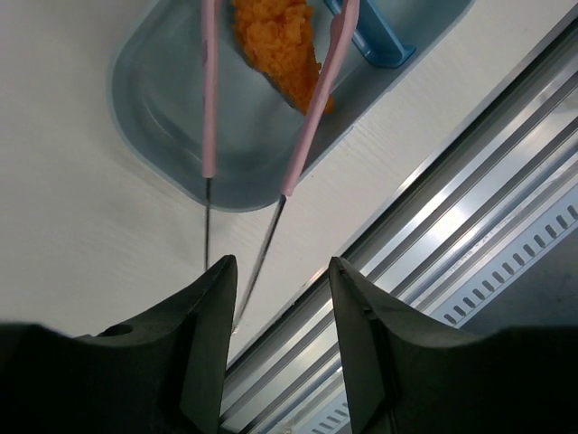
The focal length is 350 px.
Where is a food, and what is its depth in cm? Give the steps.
Pixel: (274, 29)
Endpoints: (247, 57), (314, 55)
Apparent span = √((314 − 247)² + (57 − 55)²) = 67 px
True span ≈ 3.2 cm
Distance from the camera = focal length × true span / apparent span = 350 × 3.2 / 67 = 16.7 cm
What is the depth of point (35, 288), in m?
0.230
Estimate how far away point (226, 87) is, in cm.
19.5
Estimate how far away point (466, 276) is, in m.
0.296
